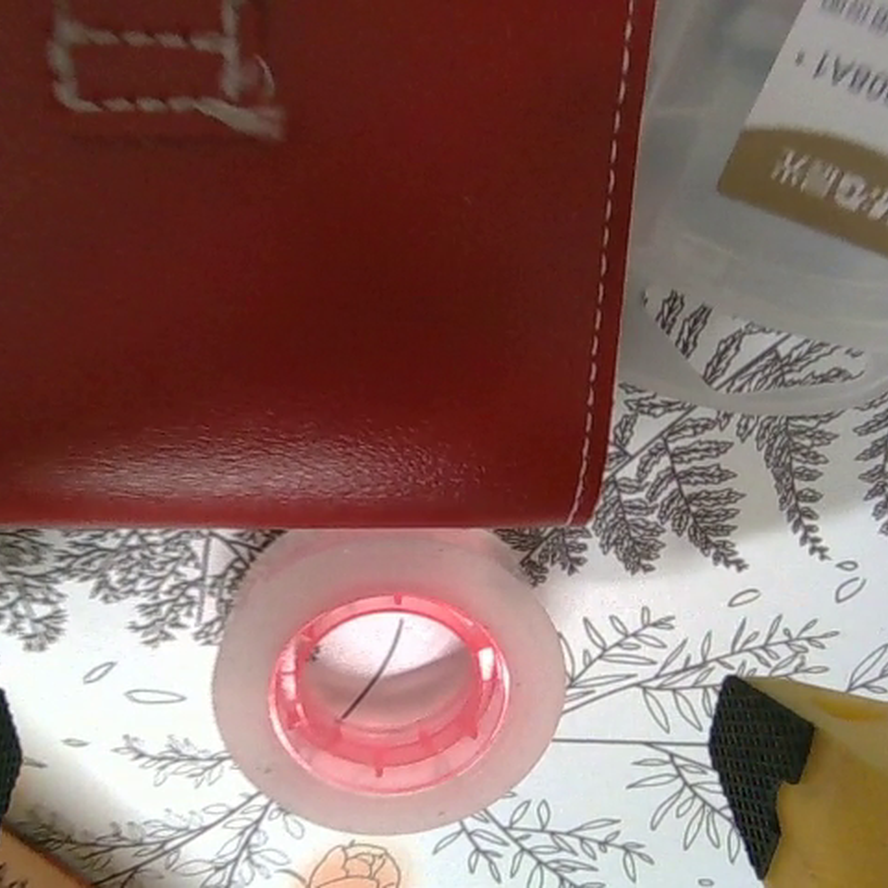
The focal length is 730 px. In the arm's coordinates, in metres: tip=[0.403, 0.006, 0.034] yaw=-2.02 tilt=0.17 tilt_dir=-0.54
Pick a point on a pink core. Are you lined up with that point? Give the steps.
Pink core: at (387, 689)
Spot straight below the gripper: (360, 639)
Offset right in the picture ≈ 0.004 m
Offset up in the picture ≈ -0.009 m
Picture right, in the arm's axes = (cos(yaw), sin(yaw)) = (cos(-2.02), sin(-2.02)) = (-0.434, -0.901)
Picture up, in the arm's axes = (-sin(yaw), cos(yaw)) = (0.901, -0.434)
Move = offset right · picture right + offset up · picture up = 0.004 · (-0.434, -0.901) + (-0.009) · (0.901, -0.434) = (-0.010, 0.000) m
New position = tip + move = (0.403, 0.006) + (-0.010, 0.000) = (0.393, 0.006) m
Length of the move = √((-0.010)² + 0.000²) = 0.010 m
Lined up (within 0.02 m)? 0.010 < 0.02, so yes
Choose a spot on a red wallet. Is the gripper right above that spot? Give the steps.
Red wallet: at (184, 259)
Spot straight below the gripper: (360, 639)
Offset right in the picture ≈ -0.019 m
Offset up in the picture ≈ 0.058 m
Picture right, in the arm's axes = (cos(yaw), sin(yaw)) = (cos(-2.02), sin(-2.02)) = (-0.434, -0.901)
Picture up, in the arm's axes = (-sin(yaw), cos(yaw)) = (0.901, -0.434)
Move = offset right · picture right + offset up · picture up = -0.019 · (-0.434, -0.901) + 0.058 · (0.901, -0.434) = (0.061, -0.008) m
New position = tip + move = (0.403, 0.006) + (0.061, -0.008) = (0.464, -0.002) m
Length of the move = √(0.061² + (-0.008)²) = 0.062 m
Lined up (within 0.02 m)? 0.062 ≥ 0.02, so no
